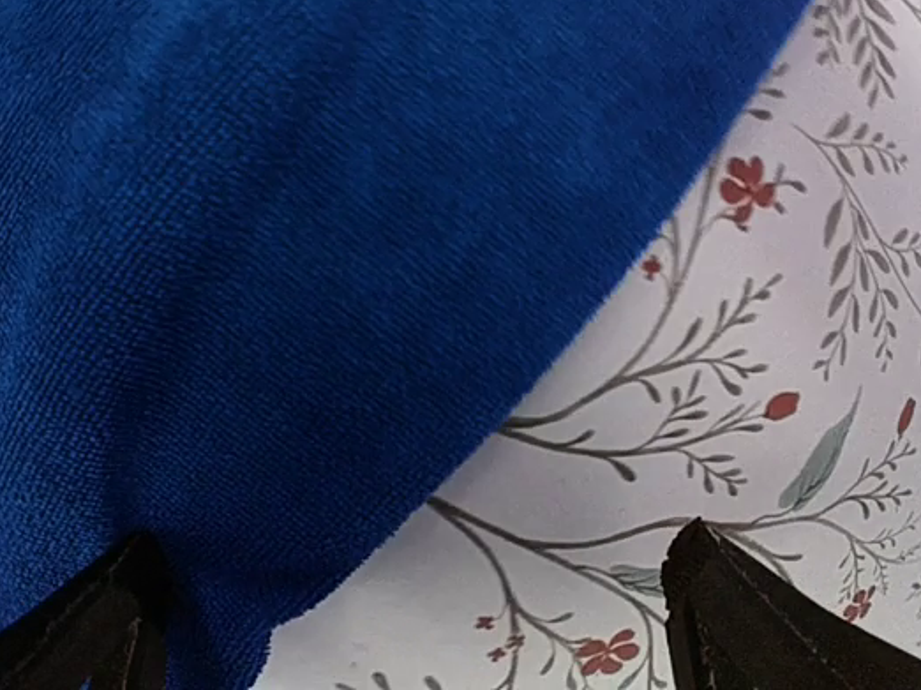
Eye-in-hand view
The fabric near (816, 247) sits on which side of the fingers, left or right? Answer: Right.
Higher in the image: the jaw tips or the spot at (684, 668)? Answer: The jaw tips.
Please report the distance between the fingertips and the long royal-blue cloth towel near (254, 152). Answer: 7.2 centimeters.
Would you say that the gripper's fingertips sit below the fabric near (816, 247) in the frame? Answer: Yes.
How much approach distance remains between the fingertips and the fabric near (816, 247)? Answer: 3.3 centimeters.
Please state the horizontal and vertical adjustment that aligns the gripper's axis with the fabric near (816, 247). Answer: 8.3 centimeters right / 4.5 centimeters up.
